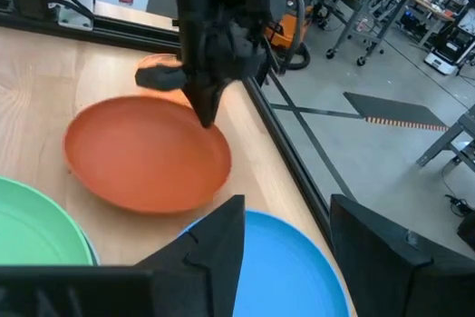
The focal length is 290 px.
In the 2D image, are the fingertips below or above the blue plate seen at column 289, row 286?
Above
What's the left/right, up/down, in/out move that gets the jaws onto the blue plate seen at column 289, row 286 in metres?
0.023m to the right, 0.189m down, 0.152m forward
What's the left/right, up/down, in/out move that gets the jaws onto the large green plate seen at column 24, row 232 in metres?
0.214m to the left, 0.096m down, 0.117m forward
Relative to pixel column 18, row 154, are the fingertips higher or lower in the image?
Lower
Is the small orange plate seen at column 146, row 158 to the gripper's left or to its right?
Left
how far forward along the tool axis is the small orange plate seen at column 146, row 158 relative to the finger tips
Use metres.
Around 0.251m
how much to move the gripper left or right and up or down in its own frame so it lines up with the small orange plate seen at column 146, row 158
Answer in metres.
0.153m to the left, 0.079m down
